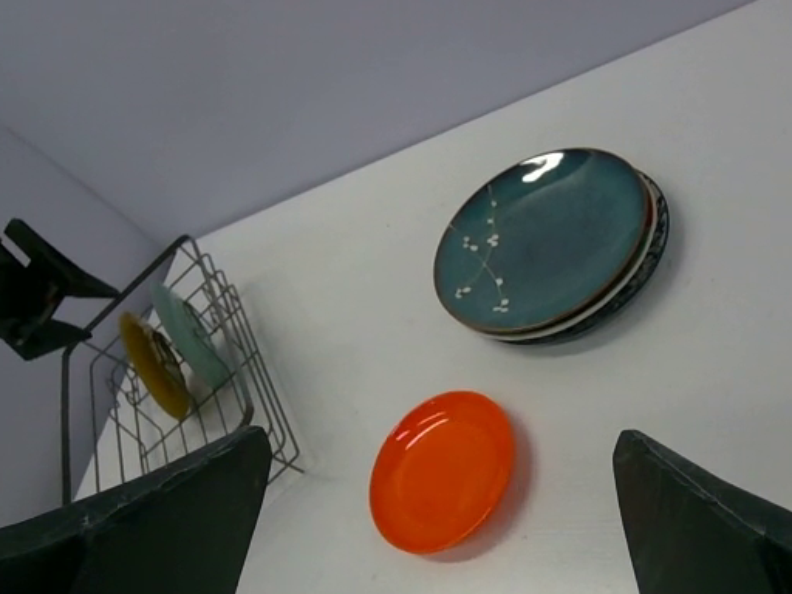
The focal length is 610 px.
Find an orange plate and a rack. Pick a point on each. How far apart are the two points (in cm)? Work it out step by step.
Orange plate: pixel (443, 471), depth ≈ 54.5 cm
Rack: pixel (217, 402), depth ≈ 78.3 cm
Gap across the image ≈ 30.3 cm
Depth gap = 78.3 - 54.5 = 23.8 cm
Straight-line distance = √(gap across the image² + depth gap²) = √(30.3² + 23.8²) = 38.5 cm
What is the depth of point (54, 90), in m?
0.85
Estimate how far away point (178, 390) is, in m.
0.75
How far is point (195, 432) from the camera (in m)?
0.78
